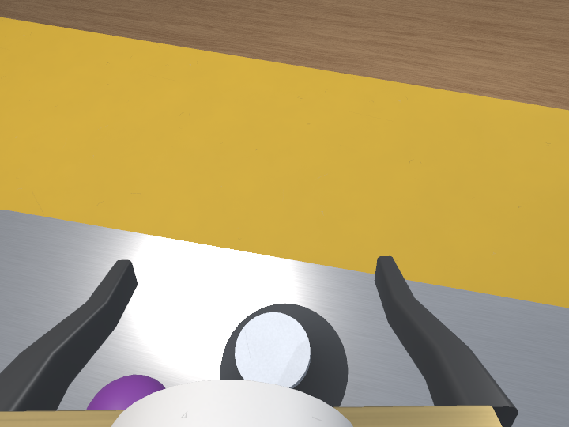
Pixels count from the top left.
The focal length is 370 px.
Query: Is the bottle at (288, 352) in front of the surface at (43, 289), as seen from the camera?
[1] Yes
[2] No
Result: [1]
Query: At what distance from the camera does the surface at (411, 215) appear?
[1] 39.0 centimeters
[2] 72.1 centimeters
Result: [1]
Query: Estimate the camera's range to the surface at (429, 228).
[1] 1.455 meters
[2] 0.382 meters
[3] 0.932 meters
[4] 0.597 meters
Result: [2]
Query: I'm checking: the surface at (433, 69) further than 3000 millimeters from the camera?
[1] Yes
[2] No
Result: [2]
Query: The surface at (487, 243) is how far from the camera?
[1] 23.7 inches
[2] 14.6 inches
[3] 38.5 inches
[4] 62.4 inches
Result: [2]
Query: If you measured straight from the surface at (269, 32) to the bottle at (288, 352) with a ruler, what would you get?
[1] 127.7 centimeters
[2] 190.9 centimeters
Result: [2]
